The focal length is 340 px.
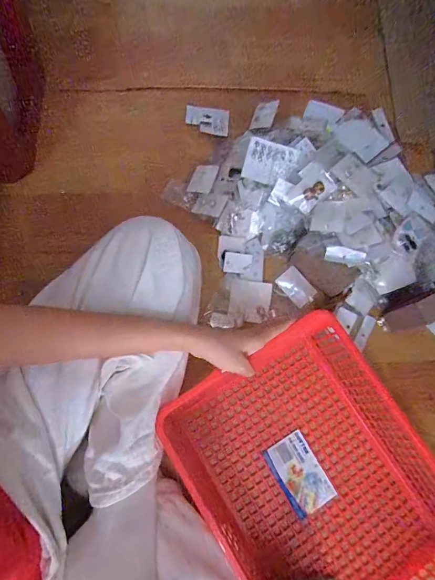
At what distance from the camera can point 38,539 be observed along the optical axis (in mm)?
385

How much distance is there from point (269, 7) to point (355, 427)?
0.737 meters

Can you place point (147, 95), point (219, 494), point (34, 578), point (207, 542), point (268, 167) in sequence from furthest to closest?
1. point (147, 95)
2. point (268, 167)
3. point (219, 494)
4. point (207, 542)
5. point (34, 578)

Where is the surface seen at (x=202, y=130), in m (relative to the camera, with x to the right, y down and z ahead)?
(-0.029, -0.315, 0.676)

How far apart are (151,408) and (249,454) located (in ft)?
0.652

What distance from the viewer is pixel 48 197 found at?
65.3 cm

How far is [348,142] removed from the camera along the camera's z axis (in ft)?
2.199

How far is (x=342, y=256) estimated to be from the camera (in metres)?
0.531

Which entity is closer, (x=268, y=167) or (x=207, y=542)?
(x=207, y=542)

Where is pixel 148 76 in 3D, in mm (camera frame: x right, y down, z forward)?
(-139, -433, 696)

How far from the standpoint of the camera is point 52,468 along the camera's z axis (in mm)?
409

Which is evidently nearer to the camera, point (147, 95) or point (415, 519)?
point (415, 519)

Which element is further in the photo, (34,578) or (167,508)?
(167,508)

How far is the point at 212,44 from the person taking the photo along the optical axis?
66.0 cm

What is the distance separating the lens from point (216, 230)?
0.614 m

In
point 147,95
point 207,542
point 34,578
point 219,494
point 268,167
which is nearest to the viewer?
point 34,578

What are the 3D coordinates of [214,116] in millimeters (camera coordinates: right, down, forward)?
(-6, -342, 678)

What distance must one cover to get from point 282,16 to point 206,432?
737mm

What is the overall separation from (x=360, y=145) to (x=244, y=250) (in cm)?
31.6

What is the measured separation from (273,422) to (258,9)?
0.715m

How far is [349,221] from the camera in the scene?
548 millimetres

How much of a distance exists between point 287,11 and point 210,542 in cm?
86.2

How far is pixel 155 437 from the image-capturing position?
17.39 inches
